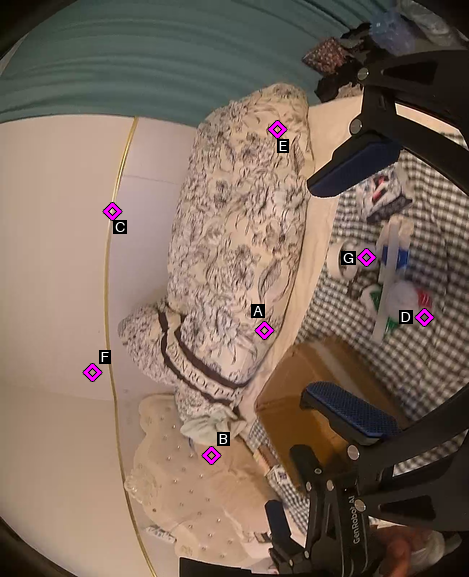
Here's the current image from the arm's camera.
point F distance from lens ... 134.5 centimetres
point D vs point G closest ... point D
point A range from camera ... 61.5 centimetres
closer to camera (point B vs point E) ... point E
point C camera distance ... 98.2 centimetres
